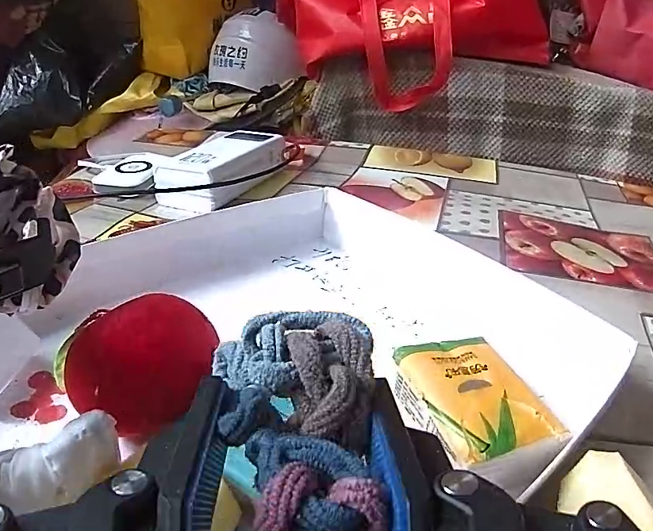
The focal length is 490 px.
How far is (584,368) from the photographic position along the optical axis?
0.20m

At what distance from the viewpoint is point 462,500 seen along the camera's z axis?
0.244 ft

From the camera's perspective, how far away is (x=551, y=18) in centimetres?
67.5

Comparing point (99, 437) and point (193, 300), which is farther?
point (193, 300)

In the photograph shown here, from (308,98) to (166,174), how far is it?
0.39 metres

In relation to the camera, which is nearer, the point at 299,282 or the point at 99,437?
the point at 99,437

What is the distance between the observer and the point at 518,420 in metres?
0.16

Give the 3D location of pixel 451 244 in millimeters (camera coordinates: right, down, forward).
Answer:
(70, -11, 268)

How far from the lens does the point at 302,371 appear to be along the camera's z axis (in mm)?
109

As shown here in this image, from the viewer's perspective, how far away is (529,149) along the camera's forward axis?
0.62 m

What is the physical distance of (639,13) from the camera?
487 millimetres

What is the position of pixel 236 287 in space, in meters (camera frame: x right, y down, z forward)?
(-0.054, 0.013, 0.289)

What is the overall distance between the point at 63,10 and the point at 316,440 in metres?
1.16

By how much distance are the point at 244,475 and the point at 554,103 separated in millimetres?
619

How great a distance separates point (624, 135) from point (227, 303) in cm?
57.1

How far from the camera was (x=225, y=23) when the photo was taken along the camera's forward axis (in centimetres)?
78.8

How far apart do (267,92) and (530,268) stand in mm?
592

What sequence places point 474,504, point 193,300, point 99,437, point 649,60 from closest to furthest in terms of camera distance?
point 474,504
point 99,437
point 193,300
point 649,60

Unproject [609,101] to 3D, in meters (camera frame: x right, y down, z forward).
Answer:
(0.379, -0.214, 0.548)

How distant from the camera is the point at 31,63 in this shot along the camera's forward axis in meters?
0.78

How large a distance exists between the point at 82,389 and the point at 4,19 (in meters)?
1.02

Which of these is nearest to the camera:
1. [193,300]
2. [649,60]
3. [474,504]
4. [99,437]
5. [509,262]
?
[474,504]

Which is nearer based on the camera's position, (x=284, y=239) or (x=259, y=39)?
(x=284, y=239)
